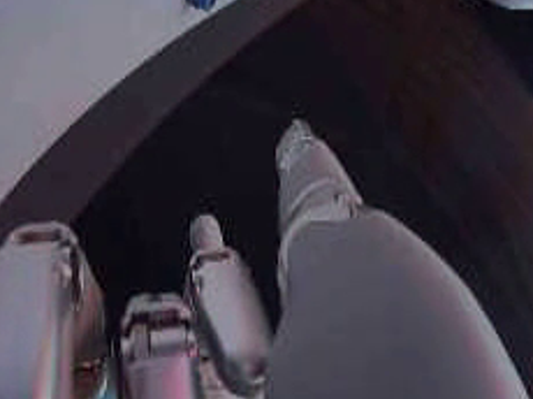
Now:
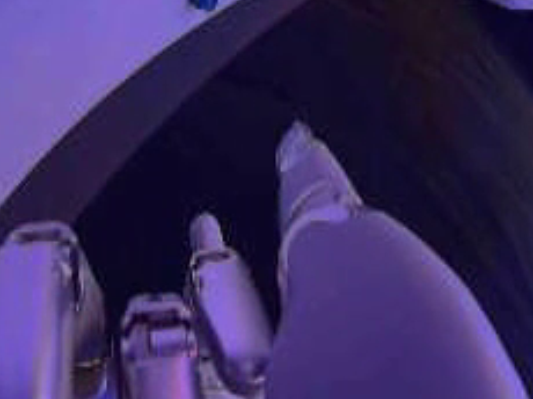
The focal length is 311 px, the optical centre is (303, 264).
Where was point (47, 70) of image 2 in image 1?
[44, 70]
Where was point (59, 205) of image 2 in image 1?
[57, 205]
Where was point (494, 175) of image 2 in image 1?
[493, 175]
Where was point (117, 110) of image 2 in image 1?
[114, 110]
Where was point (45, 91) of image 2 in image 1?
[42, 91]
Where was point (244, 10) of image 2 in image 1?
[242, 10]
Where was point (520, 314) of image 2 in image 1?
[518, 314]
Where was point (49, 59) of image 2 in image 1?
[46, 58]
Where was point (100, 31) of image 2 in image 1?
[98, 30]
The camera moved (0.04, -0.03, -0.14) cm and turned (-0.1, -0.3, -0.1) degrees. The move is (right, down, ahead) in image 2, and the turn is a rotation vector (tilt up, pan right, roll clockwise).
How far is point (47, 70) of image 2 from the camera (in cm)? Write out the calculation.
In image 1: (44, 70)
Lens distortion: too large to triangulate
Depth by eye ~ 13.3 cm
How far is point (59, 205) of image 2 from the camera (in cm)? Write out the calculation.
In image 1: (57, 205)
Lens distortion: too large to triangulate
Depth by eye ~ 22.4 cm
